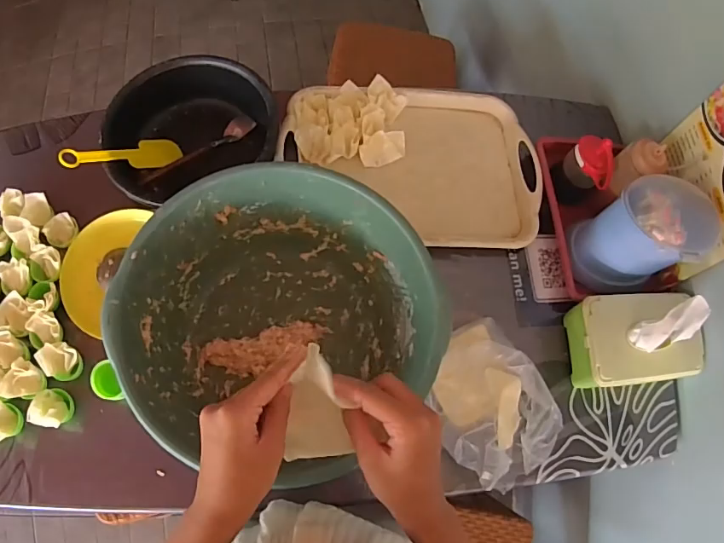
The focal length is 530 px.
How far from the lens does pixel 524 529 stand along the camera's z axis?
87.0 centimetres

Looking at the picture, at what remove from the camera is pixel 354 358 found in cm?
66.3

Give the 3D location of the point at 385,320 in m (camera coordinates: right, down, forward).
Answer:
(0.029, 0.059, 0.648)

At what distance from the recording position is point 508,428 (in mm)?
642

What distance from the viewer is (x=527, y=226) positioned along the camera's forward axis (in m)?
0.74

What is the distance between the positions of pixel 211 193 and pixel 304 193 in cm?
10.7

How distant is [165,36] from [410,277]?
5.152 feet

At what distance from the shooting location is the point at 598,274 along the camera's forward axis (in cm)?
71.3

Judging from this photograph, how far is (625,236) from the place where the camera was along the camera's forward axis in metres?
0.69

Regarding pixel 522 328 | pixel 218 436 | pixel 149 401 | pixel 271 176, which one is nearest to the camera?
pixel 218 436

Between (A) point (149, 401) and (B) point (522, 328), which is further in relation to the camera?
(B) point (522, 328)

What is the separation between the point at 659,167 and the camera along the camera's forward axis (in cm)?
64.7

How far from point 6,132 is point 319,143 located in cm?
51.5

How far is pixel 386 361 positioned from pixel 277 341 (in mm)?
137

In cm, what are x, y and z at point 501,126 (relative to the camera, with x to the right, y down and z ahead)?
(22.8, -23.4, 79.9)

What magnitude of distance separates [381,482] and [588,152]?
56.2 cm

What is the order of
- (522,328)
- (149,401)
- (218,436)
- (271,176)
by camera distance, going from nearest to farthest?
(218,436)
(149,401)
(271,176)
(522,328)

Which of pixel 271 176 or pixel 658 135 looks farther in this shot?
pixel 658 135

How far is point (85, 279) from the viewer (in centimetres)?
62.7

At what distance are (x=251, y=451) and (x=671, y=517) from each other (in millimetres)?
772

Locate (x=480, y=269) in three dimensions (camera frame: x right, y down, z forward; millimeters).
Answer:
(166, -5, 727)

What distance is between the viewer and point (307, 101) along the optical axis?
0.73 m
